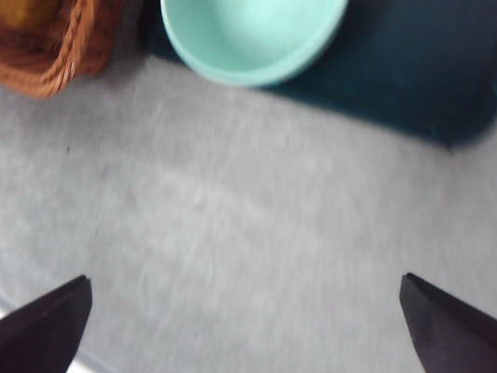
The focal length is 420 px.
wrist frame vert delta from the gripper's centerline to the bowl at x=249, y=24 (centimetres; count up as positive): 7.1
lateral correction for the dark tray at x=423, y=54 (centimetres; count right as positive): 11.1
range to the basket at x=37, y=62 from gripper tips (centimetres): 29.9
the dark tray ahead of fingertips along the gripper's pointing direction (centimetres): 17.3
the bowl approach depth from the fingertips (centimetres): 22.1
